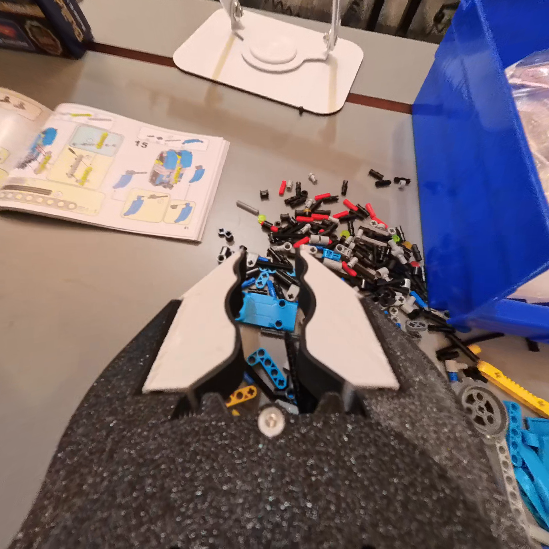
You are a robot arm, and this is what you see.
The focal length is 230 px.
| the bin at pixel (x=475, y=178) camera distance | 161mm |
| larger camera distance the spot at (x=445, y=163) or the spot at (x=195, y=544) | the spot at (x=445, y=163) |
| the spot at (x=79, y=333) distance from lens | 170mm |
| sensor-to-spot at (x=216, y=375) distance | 66mm |
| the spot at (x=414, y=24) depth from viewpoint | 1695mm |
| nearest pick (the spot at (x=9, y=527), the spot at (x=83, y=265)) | the spot at (x=9, y=527) |
